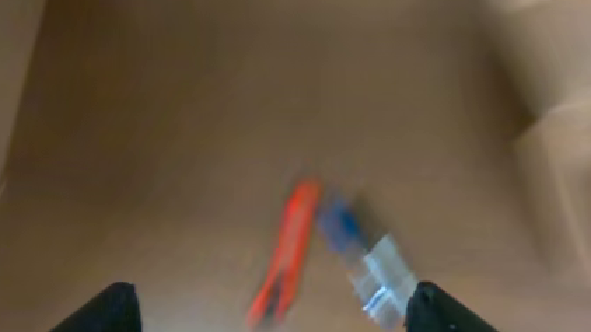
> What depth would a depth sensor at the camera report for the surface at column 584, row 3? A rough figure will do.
Looks like 43 cm.
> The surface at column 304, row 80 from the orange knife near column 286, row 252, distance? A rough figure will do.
Looks like 19 cm.
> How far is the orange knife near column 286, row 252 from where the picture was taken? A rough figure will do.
Roughly 48 cm.
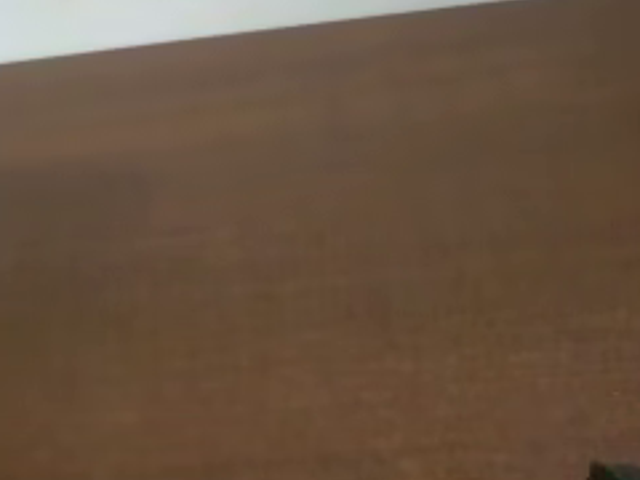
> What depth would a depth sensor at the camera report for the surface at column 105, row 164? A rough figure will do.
Looks like 48 cm.
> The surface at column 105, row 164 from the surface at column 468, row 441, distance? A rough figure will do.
Looks like 26 cm.
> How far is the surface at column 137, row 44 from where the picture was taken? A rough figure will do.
Roughly 61 cm.
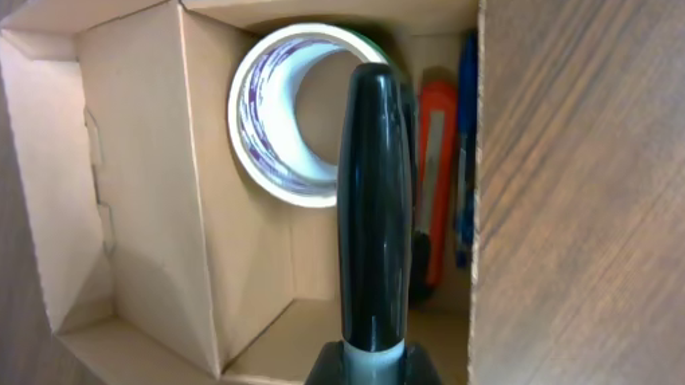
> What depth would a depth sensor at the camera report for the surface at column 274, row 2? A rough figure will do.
Looks like 19 cm.
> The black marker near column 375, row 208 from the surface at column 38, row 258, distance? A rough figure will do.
Looks like 30 cm.
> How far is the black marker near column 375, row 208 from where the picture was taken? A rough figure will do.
Roughly 7 cm.
